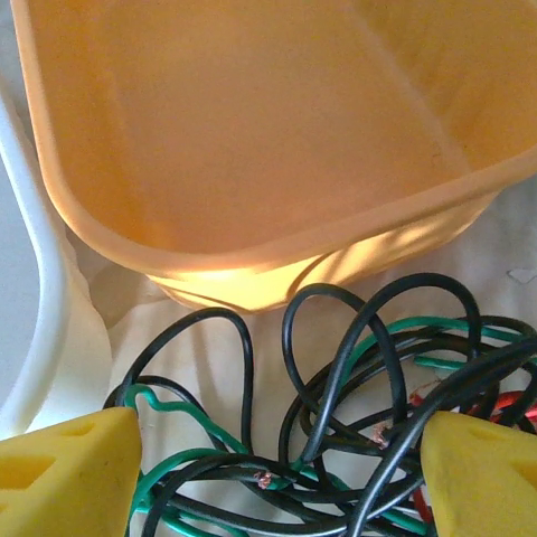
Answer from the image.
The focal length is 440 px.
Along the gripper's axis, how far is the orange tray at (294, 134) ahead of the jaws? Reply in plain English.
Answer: Projected onto the approach axis, the distance from the fingertips to the orange tray at (294, 134) comes to 140 millimetres.
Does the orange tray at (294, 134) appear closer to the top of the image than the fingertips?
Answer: Yes.
